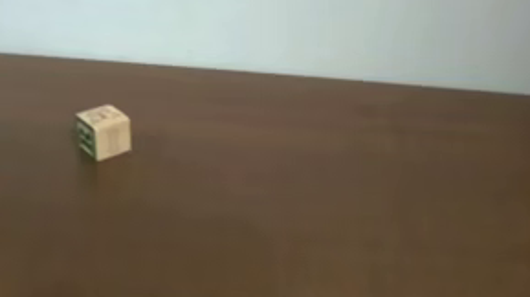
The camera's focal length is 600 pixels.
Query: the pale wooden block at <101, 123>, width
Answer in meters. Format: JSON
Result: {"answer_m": 0.040}
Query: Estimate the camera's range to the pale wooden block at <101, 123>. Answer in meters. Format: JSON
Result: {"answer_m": 0.455}
